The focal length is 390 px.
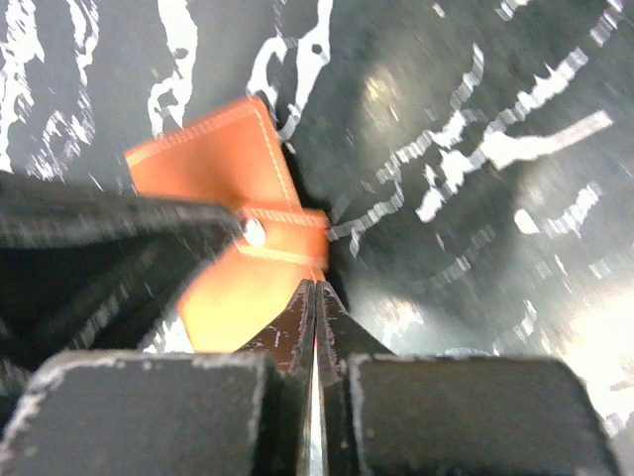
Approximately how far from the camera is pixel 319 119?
5.87 inches

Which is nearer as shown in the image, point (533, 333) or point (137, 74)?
point (533, 333)

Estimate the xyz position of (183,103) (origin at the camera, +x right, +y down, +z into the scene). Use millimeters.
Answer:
(-60, -60, 169)

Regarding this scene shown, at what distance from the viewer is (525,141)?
126mm

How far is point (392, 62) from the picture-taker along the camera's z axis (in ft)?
0.439

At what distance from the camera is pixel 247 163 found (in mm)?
150

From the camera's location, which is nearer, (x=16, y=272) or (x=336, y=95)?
(x=16, y=272)

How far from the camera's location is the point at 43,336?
10.4 centimetres

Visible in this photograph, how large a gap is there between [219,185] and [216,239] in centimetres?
2.7

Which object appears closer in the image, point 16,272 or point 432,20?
point 16,272

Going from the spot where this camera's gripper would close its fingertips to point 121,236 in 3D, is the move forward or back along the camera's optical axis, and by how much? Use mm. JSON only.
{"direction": "back", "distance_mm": 41}

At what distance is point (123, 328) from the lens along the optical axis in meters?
0.125

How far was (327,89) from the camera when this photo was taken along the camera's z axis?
0.145 m

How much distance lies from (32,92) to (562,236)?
25.4 cm

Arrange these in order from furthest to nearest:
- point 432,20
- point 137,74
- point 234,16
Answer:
point 137,74
point 234,16
point 432,20

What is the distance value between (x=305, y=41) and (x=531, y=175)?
0.093 m

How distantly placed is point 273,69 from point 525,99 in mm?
90

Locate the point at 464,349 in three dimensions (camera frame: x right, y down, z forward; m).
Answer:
(0.057, 0.043, 0.155)

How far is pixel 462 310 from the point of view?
151mm

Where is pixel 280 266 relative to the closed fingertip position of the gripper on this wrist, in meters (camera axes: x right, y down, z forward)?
(-0.015, -0.009, 0.011)

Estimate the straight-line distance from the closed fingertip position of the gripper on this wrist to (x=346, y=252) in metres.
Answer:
0.023

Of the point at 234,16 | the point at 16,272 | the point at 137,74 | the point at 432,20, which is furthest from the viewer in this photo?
the point at 137,74

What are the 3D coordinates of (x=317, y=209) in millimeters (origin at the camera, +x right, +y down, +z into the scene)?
(-1, -13, 160)

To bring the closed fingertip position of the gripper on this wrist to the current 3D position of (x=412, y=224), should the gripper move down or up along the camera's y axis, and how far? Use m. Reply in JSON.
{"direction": "up", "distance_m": 0.026}

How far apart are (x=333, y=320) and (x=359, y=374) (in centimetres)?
6.8

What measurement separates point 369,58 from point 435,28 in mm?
24

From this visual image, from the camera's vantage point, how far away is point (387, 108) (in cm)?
13.9
